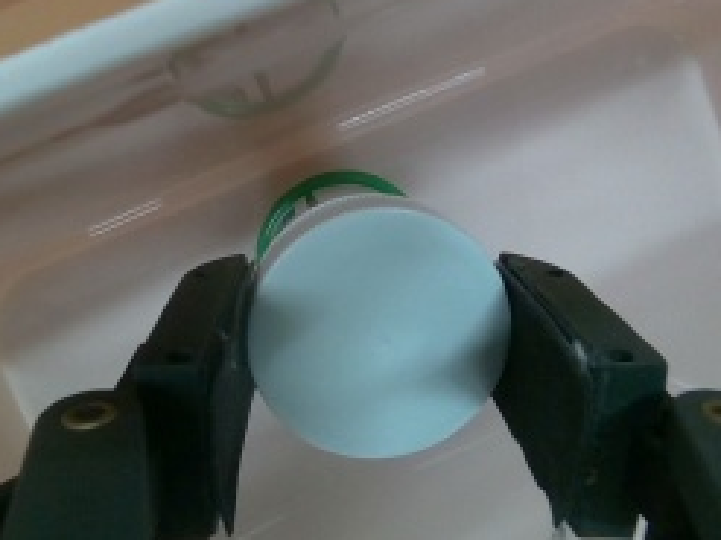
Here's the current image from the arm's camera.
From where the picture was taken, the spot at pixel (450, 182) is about 6.7 inches away.
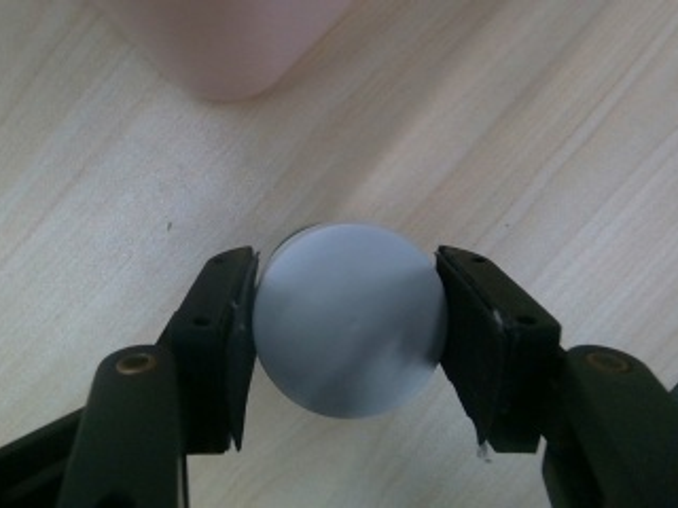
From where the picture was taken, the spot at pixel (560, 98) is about 6.2 inches away.
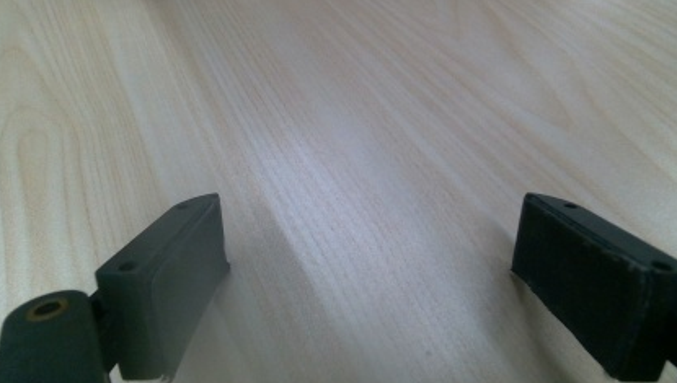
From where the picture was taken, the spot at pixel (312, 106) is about 6.7 inches away.
